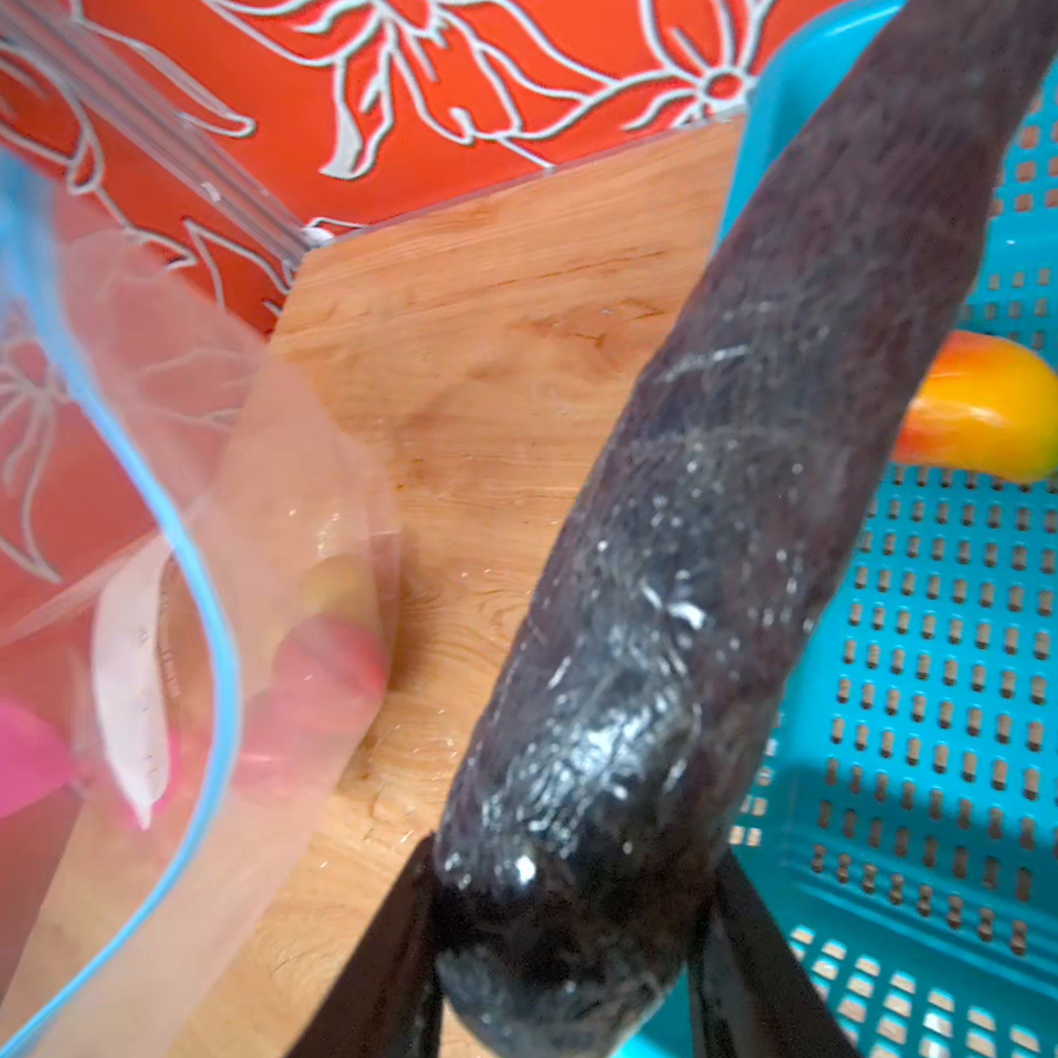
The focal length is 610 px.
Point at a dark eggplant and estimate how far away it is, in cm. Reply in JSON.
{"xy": [696, 563], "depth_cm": 6.5}
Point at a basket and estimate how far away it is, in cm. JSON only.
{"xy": [1006, 875], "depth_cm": 20.8}
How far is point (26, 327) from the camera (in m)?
0.135
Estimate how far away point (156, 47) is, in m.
0.529
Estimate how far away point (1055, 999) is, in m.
0.193
